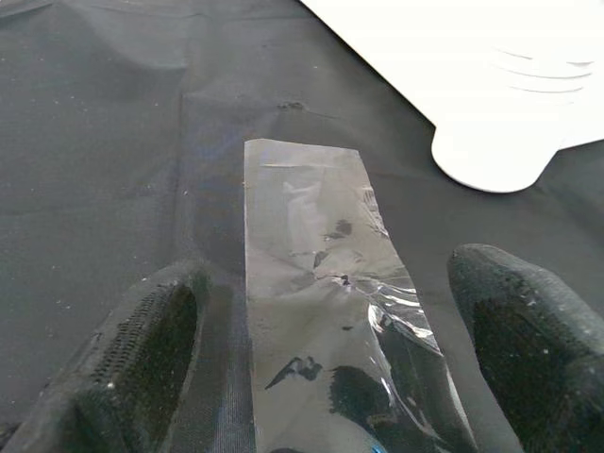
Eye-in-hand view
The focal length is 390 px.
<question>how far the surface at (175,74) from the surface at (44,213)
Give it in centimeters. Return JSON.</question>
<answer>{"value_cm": 13.2}</answer>
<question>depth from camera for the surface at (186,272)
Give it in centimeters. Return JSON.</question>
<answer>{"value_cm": 8.7}</answer>
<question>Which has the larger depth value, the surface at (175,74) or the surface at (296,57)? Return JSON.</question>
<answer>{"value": "surface at (296,57)"}</answer>
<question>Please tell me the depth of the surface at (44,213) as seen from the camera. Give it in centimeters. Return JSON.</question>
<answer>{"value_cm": 14.9}</answer>
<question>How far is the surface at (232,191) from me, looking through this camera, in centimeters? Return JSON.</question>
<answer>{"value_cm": 16.6}</answer>
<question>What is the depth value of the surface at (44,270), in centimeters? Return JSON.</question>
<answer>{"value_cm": 13.0}</answer>
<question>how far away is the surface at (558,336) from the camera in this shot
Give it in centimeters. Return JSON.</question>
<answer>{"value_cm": 6.3}</answer>
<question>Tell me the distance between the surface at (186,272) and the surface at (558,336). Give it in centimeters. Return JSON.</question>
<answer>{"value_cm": 7.3}</answer>
